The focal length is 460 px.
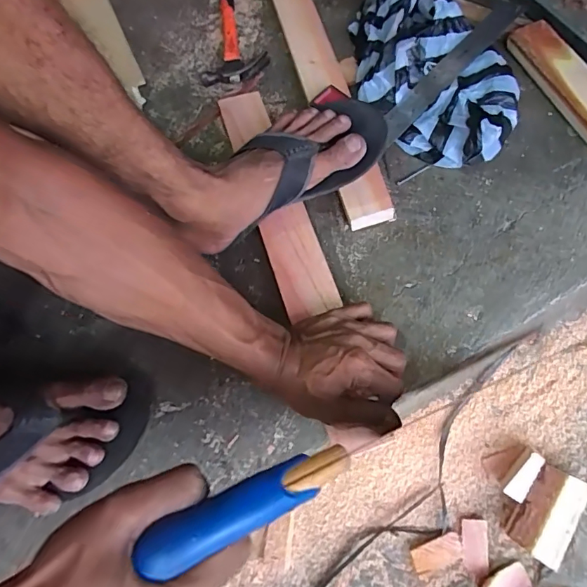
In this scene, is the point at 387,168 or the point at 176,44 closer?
the point at 387,168

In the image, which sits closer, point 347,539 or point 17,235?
point 17,235

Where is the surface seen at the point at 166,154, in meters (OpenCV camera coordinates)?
(-0.112, -0.130, 0.427)

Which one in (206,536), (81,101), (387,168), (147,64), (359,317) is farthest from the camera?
(147,64)

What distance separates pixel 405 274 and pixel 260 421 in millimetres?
216

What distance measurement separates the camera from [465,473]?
561 mm

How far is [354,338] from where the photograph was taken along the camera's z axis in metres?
0.44

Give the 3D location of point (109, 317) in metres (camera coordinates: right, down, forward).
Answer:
(-0.128, 0.012, 0.367)

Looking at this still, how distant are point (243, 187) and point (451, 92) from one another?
27.5 cm

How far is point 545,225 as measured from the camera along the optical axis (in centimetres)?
48.9

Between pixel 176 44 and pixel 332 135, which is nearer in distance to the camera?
pixel 332 135

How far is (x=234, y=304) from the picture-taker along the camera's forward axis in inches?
15.98

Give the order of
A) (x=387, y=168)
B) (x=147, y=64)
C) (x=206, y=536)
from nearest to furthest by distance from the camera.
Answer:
(x=206, y=536) → (x=387, y=168) → (x=147, y=64)

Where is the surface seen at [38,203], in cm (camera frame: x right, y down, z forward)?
(-14.7, -5.7, 29.6)

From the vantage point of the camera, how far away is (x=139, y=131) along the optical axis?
1.314ft

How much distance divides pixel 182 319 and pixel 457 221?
326 millimetres

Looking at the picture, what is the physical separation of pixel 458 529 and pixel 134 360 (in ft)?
1.34

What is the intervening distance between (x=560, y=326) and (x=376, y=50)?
0.44 metres

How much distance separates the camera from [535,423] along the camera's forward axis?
55.6cm

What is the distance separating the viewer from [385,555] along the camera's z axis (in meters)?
0.56

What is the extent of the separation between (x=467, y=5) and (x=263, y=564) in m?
0.77

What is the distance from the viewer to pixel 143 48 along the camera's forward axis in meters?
0.70

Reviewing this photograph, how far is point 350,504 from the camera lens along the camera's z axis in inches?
22.79
